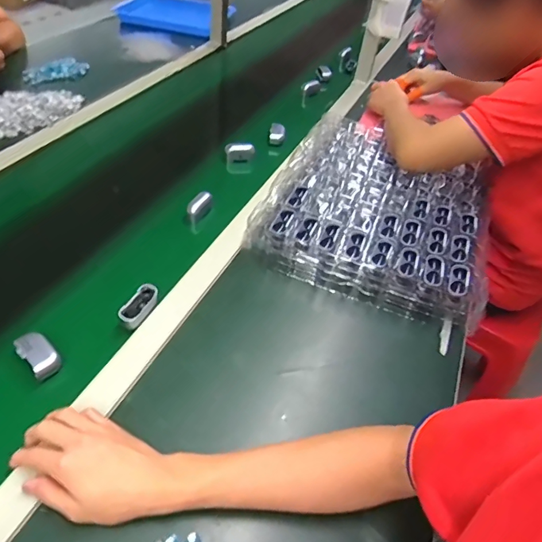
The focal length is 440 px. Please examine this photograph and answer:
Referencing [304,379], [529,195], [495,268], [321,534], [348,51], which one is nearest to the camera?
[321,534]

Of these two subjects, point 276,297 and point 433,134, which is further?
point 433,134

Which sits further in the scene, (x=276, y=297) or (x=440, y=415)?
(x=276, y=297)

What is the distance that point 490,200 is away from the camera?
815 millimetres

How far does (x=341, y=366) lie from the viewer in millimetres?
559

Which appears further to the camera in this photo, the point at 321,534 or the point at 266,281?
the point at 266,281

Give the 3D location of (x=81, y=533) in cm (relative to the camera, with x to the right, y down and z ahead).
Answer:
(-16.9, 23.4, 39.5)

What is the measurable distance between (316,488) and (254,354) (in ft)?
0.69

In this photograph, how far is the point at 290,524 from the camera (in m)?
0.42

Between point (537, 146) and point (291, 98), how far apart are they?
0.58 m

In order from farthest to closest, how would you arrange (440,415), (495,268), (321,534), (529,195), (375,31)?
(375,31), (495,268), (529,195), (321,534), (440,415)

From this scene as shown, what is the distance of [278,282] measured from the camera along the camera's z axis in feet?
2.13

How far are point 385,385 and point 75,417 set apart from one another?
34.9 centimetres

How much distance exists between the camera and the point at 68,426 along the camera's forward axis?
42.5 cm

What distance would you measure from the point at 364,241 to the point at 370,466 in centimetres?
33.0

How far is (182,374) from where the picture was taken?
1.924 ft

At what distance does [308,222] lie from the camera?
0.68m

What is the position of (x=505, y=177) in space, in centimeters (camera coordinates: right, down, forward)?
(40.9, -16.3, 77.5)

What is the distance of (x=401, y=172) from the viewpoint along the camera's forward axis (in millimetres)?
800

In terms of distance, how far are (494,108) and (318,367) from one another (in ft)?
1.65

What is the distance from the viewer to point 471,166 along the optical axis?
2.758 ft

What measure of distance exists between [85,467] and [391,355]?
1.232 feet

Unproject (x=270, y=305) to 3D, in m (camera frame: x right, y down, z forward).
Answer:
(0.000, 0.048, 0.627)
